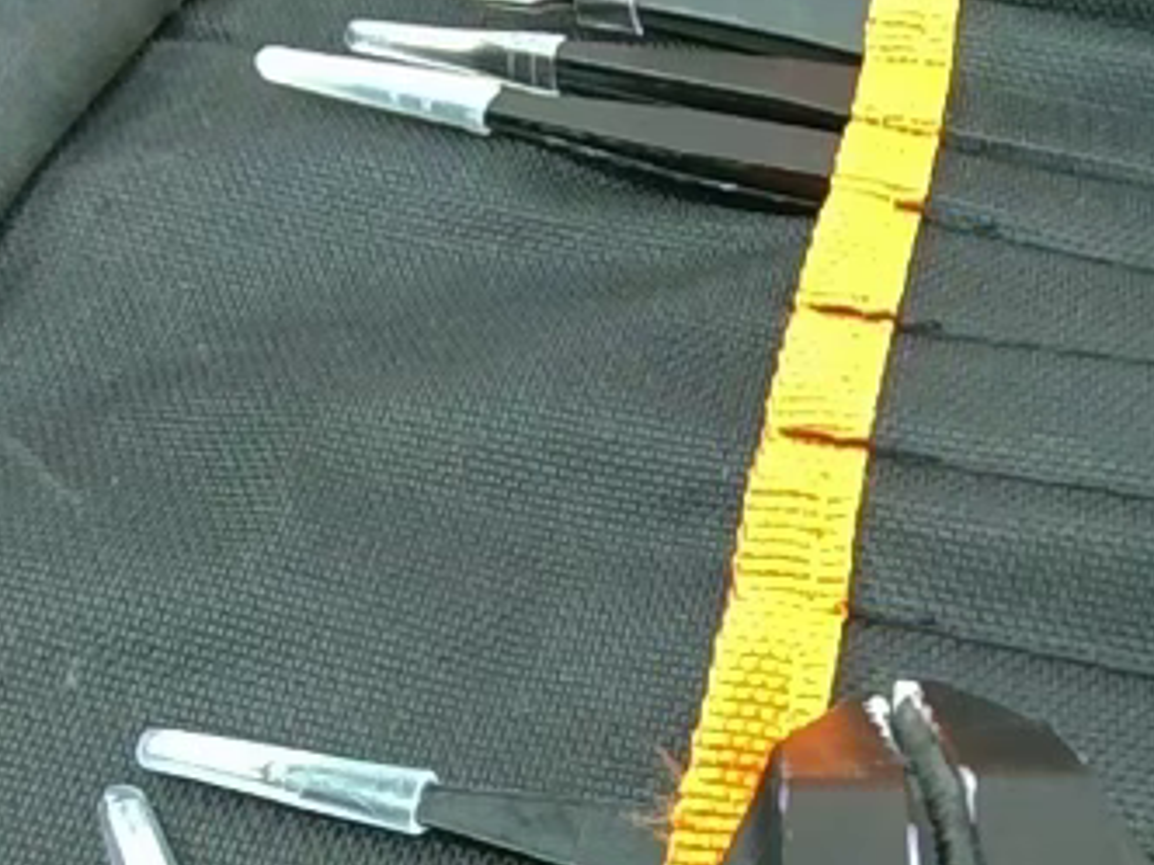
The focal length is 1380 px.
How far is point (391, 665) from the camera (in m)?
0.116
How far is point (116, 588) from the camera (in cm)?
11.8
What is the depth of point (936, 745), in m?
0.081
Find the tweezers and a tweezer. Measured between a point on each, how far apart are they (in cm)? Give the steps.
Tweezers: at (738, 158), depth ≈ 14.4 cm
Tweezer: at (769, 88), depth ≈ 14.6 cm
Difference in the image plane ≈ 0.9 cm
Depth difference = 14.6 − 14.4 = 0.2 cm
Distance = √(difference in the image plane² + depth difference²) = √(0.9² + 0.2²) = 0.9 cm
